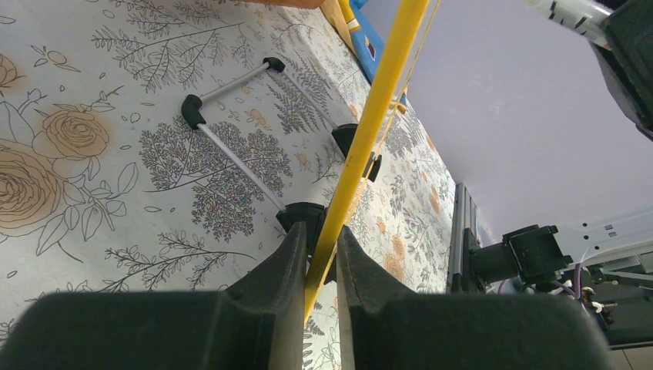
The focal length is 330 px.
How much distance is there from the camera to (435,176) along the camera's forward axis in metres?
0.69

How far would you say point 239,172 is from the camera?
0.25 metres

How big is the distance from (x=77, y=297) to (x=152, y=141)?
19.3 cm

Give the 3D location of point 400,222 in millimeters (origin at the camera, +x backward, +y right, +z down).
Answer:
(-451, 99, 46)

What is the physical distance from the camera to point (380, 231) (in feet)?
1.28

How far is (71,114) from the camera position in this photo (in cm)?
17.1

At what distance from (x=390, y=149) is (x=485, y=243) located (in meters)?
0.42

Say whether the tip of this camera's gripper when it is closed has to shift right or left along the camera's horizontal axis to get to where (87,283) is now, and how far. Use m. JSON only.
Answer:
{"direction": "left", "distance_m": 0.106}

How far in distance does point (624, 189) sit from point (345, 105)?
70.6 cm

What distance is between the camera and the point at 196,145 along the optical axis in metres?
0.23

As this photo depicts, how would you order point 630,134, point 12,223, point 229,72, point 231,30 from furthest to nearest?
1. point 630,134
2. point 231,30
3. point 229,72
4. point 12,223

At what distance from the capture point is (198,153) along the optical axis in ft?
0.74

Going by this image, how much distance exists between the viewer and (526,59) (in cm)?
70.8

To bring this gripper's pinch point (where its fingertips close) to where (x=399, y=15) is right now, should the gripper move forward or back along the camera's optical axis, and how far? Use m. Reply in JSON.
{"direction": "back", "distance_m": 0.062}

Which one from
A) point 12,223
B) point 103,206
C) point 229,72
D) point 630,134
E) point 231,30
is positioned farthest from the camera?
point 630,134

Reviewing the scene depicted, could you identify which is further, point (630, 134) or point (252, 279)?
point (630, 134)

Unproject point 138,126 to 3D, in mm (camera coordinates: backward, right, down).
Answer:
(-198, -115, -37)

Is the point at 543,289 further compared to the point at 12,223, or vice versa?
the point at 543,289

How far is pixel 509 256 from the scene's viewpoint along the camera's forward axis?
1.804ft

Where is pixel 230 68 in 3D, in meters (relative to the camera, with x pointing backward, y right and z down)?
(-0.293, -0.087, -0.107)

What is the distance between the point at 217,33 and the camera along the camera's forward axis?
297 millimetres

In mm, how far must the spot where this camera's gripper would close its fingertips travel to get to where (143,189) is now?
110

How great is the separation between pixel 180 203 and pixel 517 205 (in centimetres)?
85.1

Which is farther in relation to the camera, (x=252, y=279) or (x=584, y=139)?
(x=584, y=139)

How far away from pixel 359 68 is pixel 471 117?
1.170 ft

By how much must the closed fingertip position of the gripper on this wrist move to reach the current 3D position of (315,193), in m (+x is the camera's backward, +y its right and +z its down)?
(-0.168, -0.010, -0.014)

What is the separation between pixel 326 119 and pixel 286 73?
0.232 ft
